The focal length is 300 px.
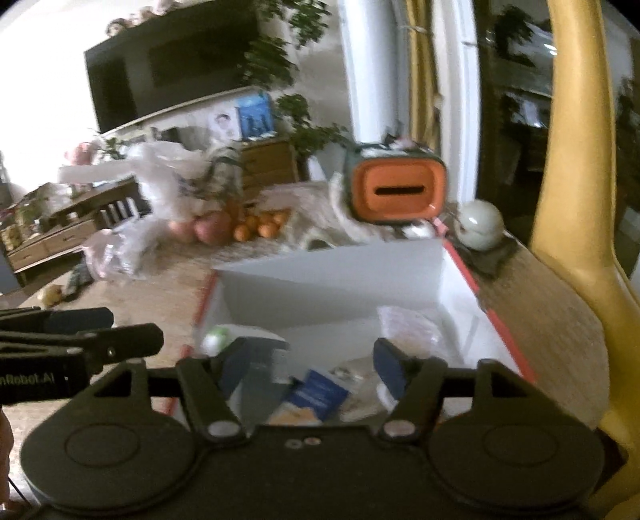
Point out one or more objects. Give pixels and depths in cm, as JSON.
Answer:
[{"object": "blue cracker packet", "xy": [320, 390], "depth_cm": 25.3}, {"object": "orange-fronted tissue holder", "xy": [398, 192], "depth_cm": 52.8}]

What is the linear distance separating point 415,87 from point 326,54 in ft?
2.02

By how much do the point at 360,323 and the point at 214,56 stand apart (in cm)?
180.4

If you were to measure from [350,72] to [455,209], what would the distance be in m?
1.36

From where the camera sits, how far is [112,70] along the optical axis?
1.24 meters

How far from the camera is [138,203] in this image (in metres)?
1.75

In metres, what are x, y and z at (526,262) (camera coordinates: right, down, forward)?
(0.370, -0.019, 0.424)

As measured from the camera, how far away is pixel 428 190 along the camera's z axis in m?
0.52

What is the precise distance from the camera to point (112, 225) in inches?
67.37

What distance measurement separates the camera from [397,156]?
0.50m

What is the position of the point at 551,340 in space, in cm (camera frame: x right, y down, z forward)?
(31.5, 8.9, 29.6)

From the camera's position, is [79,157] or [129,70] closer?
[129,70]

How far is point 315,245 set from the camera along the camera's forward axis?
54.2 centimetres

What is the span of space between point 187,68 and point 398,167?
1.65 meters

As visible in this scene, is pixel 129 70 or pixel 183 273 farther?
pixel 129 70

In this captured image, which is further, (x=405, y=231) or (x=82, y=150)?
(x=82, y=150)

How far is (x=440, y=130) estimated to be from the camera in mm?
1368

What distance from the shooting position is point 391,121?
1.44 m
